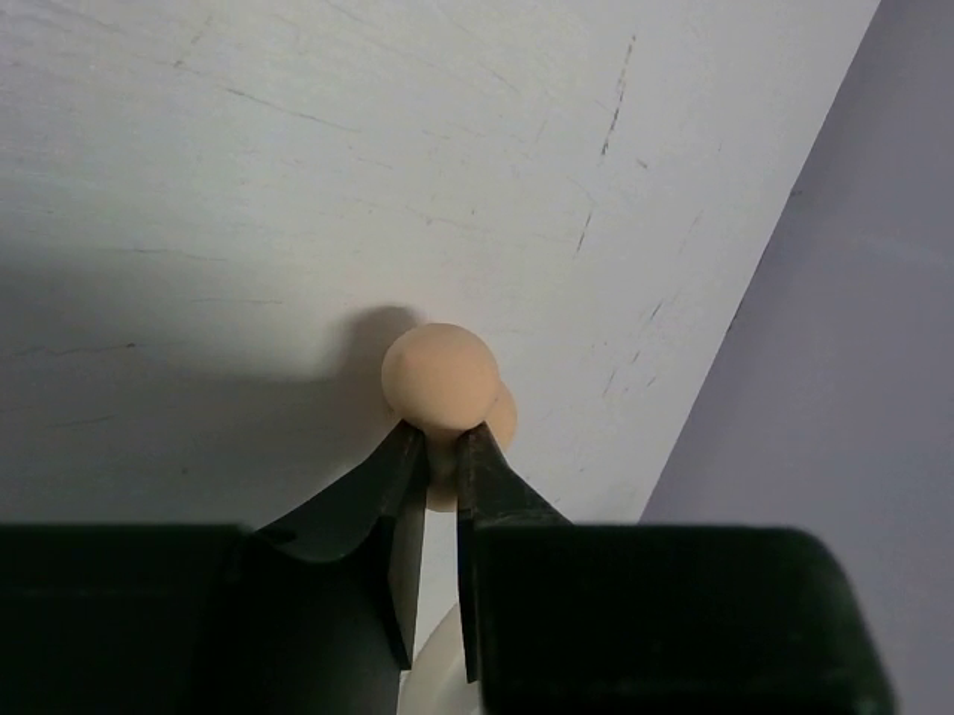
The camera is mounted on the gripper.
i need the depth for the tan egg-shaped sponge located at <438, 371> 12.3 centimetres.
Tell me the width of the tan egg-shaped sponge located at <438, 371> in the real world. 2.6 centimetres.
